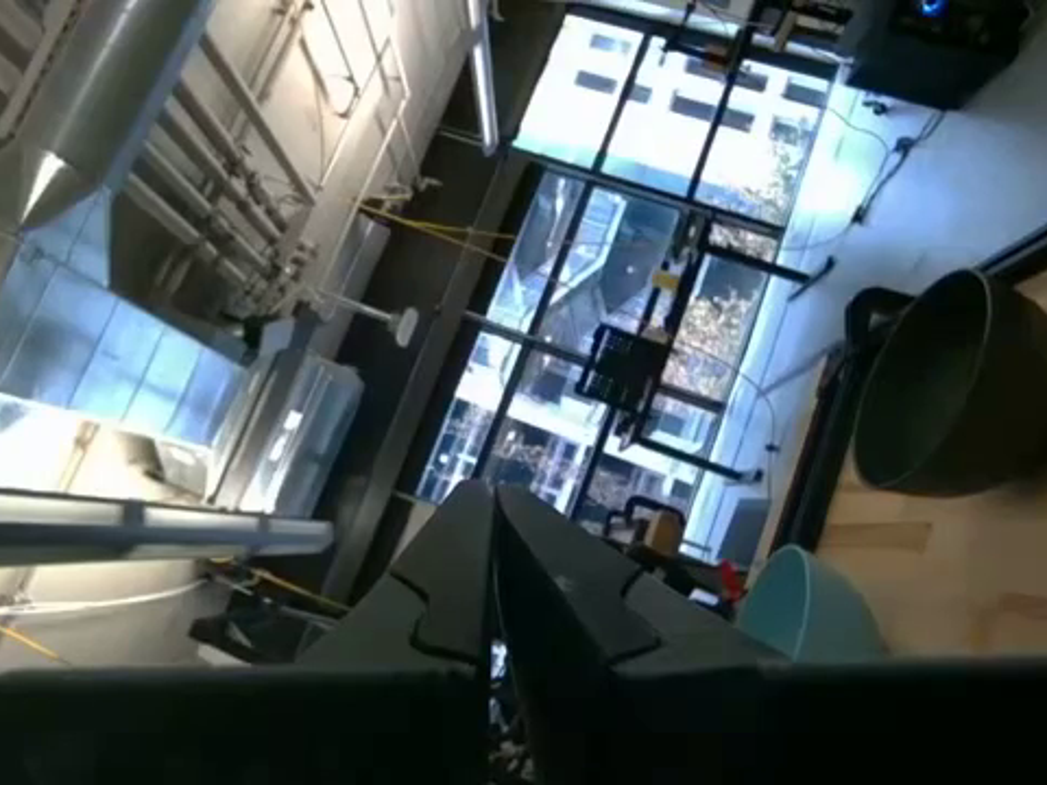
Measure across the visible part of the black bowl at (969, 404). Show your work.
Physical span ≈ 12.3 cm
Edges: (925, 493), (1023, 296)
Span in the image = √((1023 − 925)² + (493 − 296)²) = 220 px
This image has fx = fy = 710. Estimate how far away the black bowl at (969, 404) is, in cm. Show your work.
Distance = focal length × physical span / span in the image = 710 × 12.3 / 220 = 39.7 cm
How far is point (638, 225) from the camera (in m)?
4.527
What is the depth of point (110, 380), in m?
2.403
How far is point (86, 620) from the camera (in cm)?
357.7
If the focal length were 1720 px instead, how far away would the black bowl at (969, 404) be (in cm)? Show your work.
Distance = focal length × physical span / span in the image = 1720 × 12.3 / 220 = 96.2 cm
